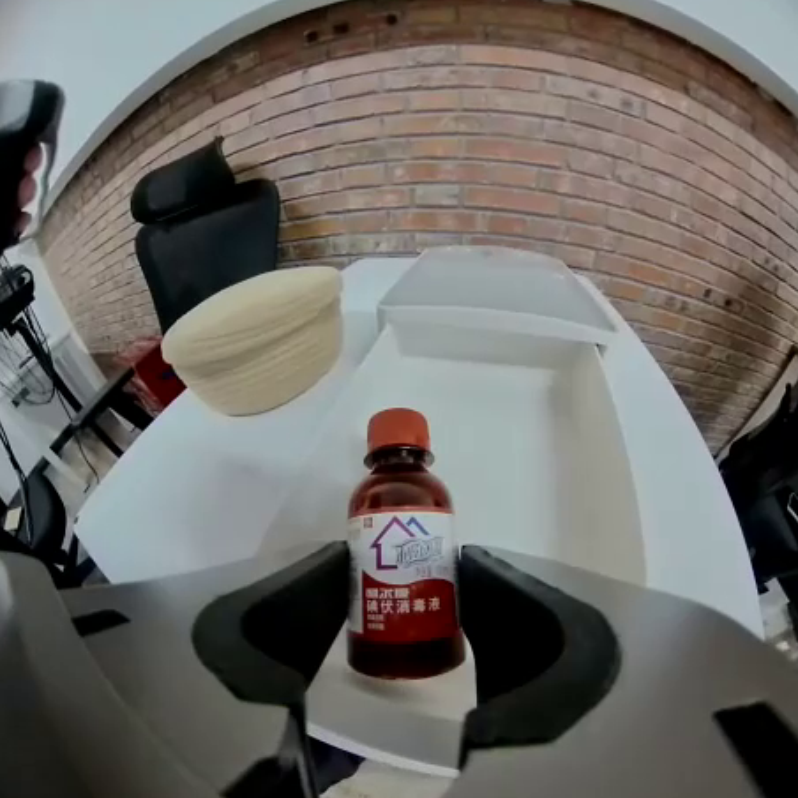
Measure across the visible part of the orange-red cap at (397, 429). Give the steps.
True size ≈ 2.5 cm
Endpoints: (367, 431), (427, 429)
Size in the image = √((427 - 367)² + (431 - 429)²) = 60 px
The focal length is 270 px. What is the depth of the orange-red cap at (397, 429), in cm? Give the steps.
Depth = focal length × true size / size in the image = 270 × 2.5 / 60 = 11.2 cm
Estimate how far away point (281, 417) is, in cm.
24.5
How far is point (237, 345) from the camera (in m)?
0.199
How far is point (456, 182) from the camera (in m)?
0.519
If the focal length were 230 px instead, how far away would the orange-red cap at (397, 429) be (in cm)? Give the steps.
Depth = focal length × true size / size in the image = 230 × 2.5 / 60 = 9.6 cm
